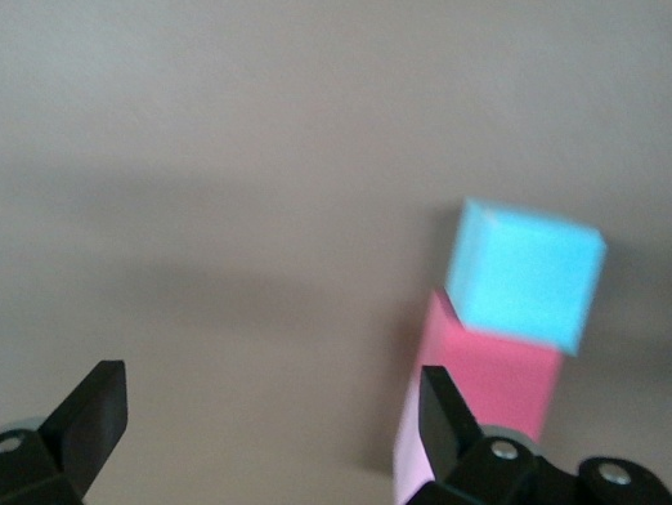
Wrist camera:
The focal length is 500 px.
[request] How far forward, along the gripper's axis, is the pink block at (505,376) from the tips of the jaws?
[reply] 9.6 cm
[request] Say whether the arm needs to shift left or right to align with the pink block at (505,376).
[reply] right
